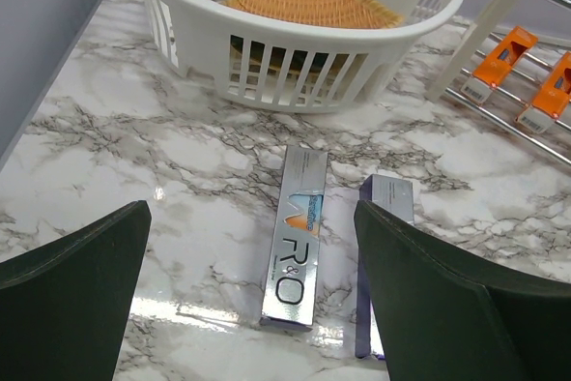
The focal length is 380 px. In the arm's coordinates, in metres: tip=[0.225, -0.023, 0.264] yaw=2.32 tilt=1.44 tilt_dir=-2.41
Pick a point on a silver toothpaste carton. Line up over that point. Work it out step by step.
Silver toothpaste carton: pixel (288, 303)
Going straight down, the gripper lands at: (221, 320)
Gap right in the picture ≈ 0.058 m
Gap up in the picture ≈ 0.009 m
Picture right, in the arm's axes = (cos(yaw), sin(yaw)) = (cos(2.32), sin(2.32)) = (-0.681, 0.732)
Picture up, in the arm's axes = (-sin(yaw), cos(yaw)) = (-0.732, -0.681)
Move = gap right × picture right + gap up × picture up = 0.058 × (-0.681, 0.732) + 0.009 × (-0.732, -0.681) = (-0.046, 0.036) m
New position = tip + move = (0.225, -0.023) + (-0.046, 0.036) = (0.179, 0.013) m
Length of the move = √((-0.046)² + 0.036²) = 0.058 m
Lined up to begin with (within 0.02 m)? 0.058 ≥ 0.02, so no
